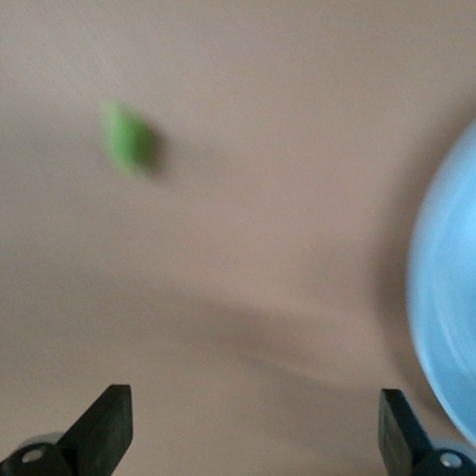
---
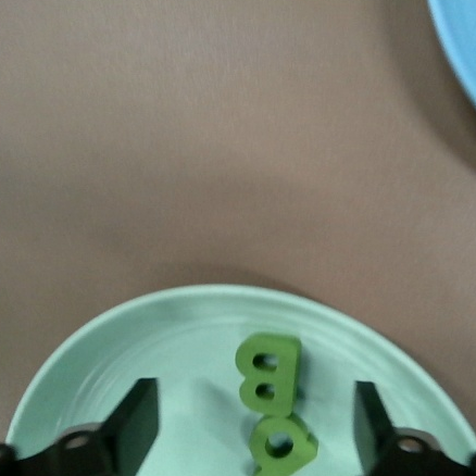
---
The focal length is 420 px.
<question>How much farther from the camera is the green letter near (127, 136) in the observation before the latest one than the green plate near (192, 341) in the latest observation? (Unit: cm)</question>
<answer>2.9 cm</answer>
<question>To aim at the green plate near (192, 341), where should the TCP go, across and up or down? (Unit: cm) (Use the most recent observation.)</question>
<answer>left: 2.6 cm; up: 2.5 cm</answer>
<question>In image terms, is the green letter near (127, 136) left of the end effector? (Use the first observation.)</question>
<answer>yes</answer>
